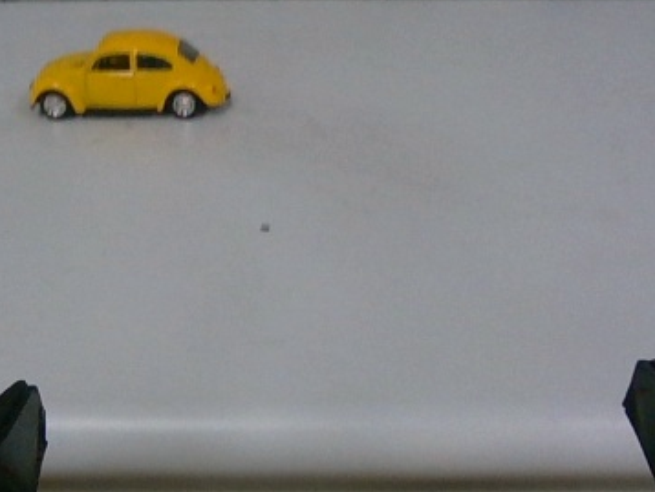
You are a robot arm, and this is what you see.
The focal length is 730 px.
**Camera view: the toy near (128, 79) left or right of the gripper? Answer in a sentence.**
With respect to the fingers, the toy near (128, 79) is located on the left.

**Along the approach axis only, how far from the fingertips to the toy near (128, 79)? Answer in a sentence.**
In the pointing direction, the distance still to close between the jaws and the toy near (128, 79) is 376 millimeters.

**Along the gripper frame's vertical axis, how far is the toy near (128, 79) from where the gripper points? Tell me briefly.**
You'd move 85 millimeters down.

